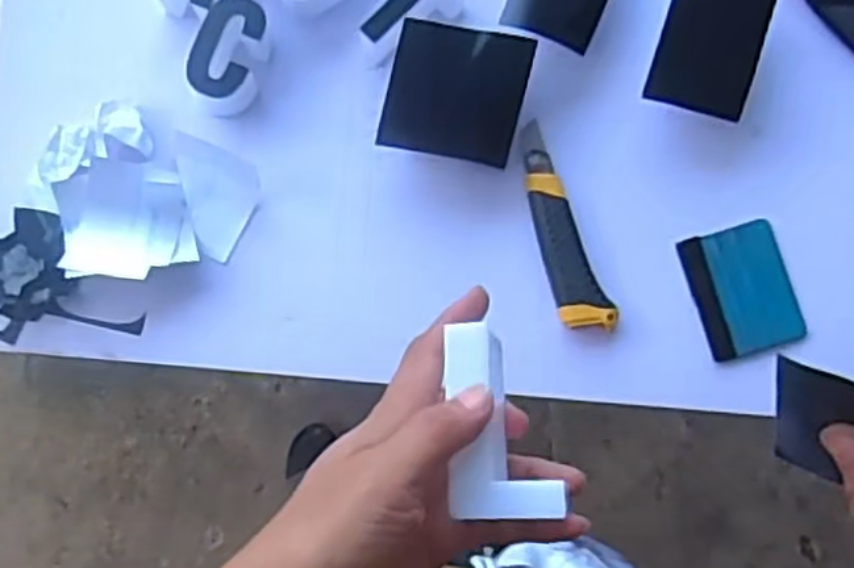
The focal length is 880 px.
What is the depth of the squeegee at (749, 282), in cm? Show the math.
Opposite edges: (722, 229), (765, 352)
True span ≈ 10.1 cm
Apparent span = √((765 - 722)² + (352 - 229)²) = 130 px
Depth = focal length × true span / apparent span = 880 × 10.1 / 130 = 68.4 cm
